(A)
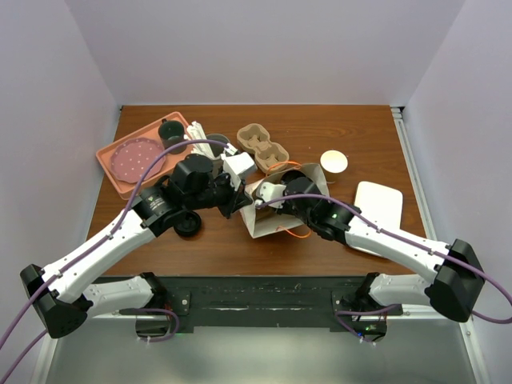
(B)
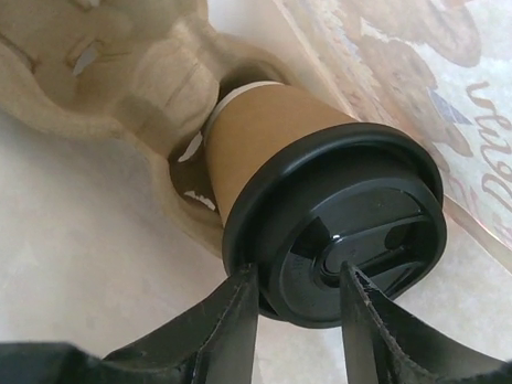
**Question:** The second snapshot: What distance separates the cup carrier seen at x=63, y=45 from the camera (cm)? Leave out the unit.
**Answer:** 22.2

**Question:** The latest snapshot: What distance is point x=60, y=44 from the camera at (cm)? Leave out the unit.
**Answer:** 22.2

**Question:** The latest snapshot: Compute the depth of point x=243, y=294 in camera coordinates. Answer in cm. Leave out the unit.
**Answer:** 11.3

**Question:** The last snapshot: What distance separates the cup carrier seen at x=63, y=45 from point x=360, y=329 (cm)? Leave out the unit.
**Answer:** 19.9

